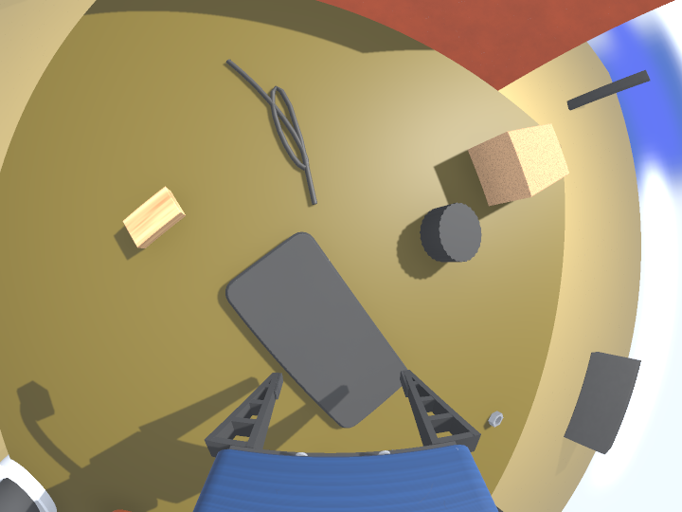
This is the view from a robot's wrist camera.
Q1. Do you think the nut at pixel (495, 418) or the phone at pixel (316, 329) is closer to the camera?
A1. phone

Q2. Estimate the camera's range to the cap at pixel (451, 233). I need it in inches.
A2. 7.7

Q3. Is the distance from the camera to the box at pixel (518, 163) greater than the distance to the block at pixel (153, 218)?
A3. yes

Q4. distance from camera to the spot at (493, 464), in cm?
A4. 25.7

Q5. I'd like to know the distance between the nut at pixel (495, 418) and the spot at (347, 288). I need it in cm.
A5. 24.0

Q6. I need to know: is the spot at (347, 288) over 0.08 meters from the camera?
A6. yes

